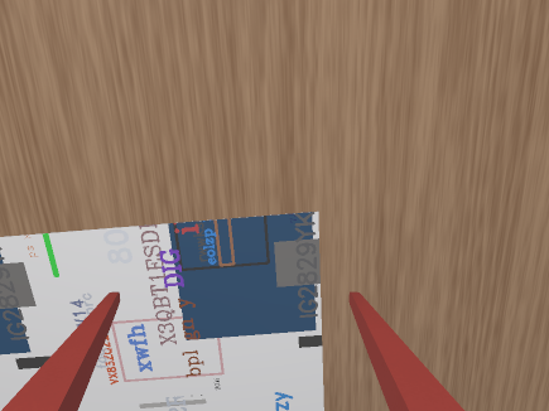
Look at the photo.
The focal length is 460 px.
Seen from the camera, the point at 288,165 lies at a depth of 210 mm.
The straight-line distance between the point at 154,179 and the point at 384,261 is 118 mm.
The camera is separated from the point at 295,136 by 205 mm.
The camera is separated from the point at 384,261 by 230 mm.
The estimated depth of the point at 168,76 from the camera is 193 mm.
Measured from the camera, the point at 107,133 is 199 mm away.
